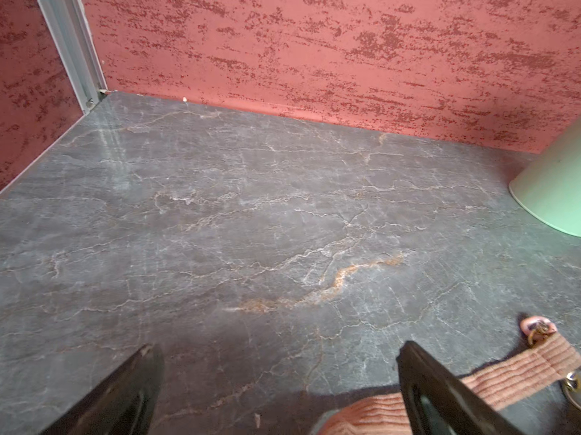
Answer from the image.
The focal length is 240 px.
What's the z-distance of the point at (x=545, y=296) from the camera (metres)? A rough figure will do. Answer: about 0.25 metres
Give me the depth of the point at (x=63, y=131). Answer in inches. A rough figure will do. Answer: about 13 inches
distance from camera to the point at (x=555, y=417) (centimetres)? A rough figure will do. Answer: about 18 centimetres
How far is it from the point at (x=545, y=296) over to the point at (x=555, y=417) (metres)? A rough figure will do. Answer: about 0.11 metres
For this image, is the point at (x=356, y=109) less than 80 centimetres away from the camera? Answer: yes
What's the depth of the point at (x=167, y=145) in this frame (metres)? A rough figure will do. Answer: about 0.29 metres
